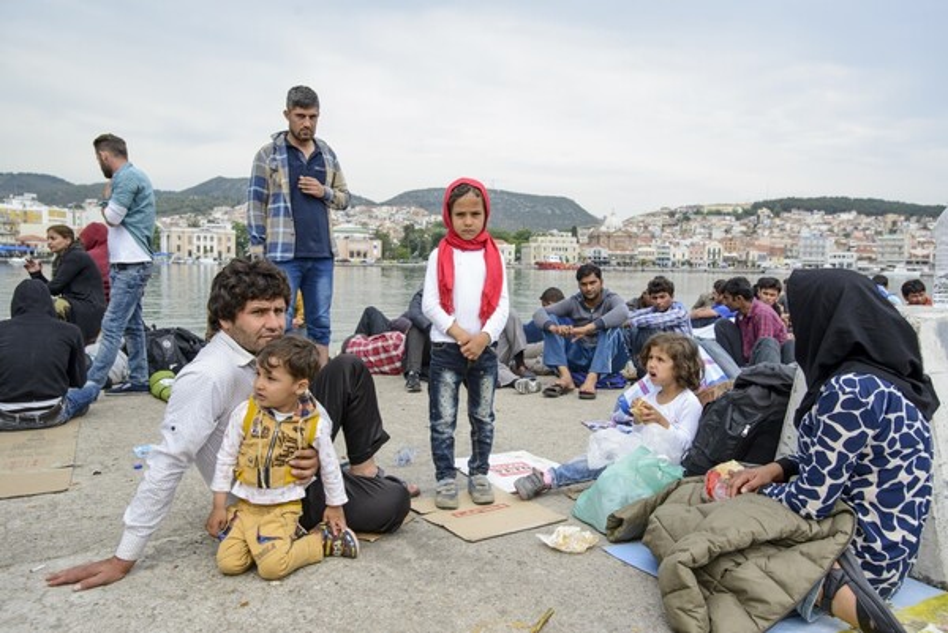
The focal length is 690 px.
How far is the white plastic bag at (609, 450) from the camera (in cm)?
383.2
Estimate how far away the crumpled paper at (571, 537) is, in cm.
300.2
